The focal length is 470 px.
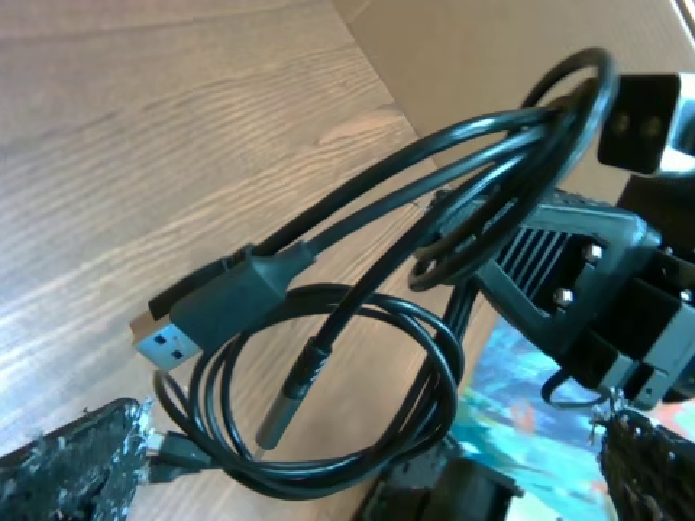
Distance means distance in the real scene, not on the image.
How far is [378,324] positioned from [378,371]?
2.46 inches

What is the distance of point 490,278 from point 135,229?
1.267ft

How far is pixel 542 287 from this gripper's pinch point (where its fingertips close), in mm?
120

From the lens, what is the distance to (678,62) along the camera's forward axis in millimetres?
612

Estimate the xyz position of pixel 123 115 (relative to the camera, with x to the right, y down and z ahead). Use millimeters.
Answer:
(-229, -150, 497)

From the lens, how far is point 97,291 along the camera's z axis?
423 mm

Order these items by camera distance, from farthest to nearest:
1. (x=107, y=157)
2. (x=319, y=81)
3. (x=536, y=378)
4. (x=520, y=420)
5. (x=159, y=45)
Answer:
1. (x=520, y=420)
2. (x=536, y=378)
3. (x=319, y=81)
4. (x=159, y=45)
5. (x=107, y=157)

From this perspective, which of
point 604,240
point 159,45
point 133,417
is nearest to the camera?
point 133,417

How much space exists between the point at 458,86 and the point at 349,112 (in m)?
0.20

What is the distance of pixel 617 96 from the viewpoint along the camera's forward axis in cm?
20.4

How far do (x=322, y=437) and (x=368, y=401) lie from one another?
3.27 inches

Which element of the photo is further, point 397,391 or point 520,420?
point 520,420

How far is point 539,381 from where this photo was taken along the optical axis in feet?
3.35

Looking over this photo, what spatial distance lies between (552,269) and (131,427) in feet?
0.52

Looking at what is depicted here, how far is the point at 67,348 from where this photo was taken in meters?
0.39

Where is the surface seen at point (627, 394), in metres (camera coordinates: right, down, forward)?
(0.108, 0.052, 0.173)

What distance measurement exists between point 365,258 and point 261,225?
165 millimetres

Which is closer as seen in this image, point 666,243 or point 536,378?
point 666,243

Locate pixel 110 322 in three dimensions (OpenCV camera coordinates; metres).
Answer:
(-0.205, 0.053, 0.421)

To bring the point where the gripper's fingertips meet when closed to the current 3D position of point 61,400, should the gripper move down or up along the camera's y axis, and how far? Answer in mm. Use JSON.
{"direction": "down", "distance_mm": 75}

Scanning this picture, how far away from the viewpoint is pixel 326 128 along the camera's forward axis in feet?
2.31

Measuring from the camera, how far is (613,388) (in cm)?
17.3

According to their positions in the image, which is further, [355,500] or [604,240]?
[355,500]

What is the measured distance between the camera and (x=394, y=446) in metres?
0.20

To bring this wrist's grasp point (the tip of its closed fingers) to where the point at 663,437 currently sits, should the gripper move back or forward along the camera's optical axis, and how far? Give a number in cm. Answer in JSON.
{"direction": "back", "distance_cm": 2.1}

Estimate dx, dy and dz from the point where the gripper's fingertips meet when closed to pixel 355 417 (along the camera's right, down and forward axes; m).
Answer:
(0.004, 0.151, 0.458)

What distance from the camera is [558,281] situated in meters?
0.18
